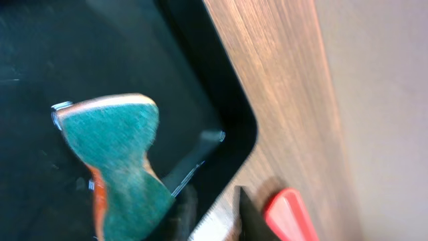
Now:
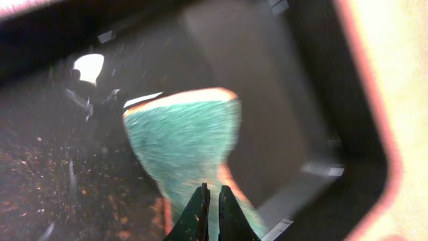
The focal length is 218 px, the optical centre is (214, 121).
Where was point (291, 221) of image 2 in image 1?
[187, 182]
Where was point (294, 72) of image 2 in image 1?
[174, 53]
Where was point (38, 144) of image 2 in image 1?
out of view
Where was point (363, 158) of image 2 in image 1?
[238, 122]
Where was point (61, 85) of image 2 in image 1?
out of view
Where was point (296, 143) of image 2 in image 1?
[184, 116]
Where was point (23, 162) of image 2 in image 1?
out of view
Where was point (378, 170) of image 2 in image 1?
[247, 130]
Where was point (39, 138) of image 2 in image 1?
out of view
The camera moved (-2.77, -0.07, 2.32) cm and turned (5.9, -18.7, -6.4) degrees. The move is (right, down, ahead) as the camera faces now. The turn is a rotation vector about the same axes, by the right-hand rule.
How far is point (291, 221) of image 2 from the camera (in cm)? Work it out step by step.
In image 1: (187, 182)
Lens distortion: small
Without the rotation = (187, 182) rotated by (-5.9, 18.7, 6.4) degrees = (251, 208)
Parallax in x = 251 - 291 = -40 px
Pixels from centre = 251 - 214 = 37 px
Depth = (focal length · move right - pixels from centre · move ahead) / parallax = (218 · (-2.77) - 37 · 2.32) / (-40) = (-603.86 - 85.84) / (-40) = -689.7 / (-40) = 17.2 cm
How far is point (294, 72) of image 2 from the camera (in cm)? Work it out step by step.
In image 1: (174, 53)
Lens distortion: small
Without the rotation = (174, 53) rotated by (-5.9, 18.7, 6.4) degrees = (252, 77)
Parallax in x = 252 - 294 = -42 px
Pixels from centre = 252 - 214 = 38 px
Depth = (focal length · move right - pixels from centre · move ahead) / parallax = (218 · (-2.77) - 38 · 2.32) / (-42) = (-603.86 - 88.16) / (-42) = -692.02 / (-42) = 16.5 cm
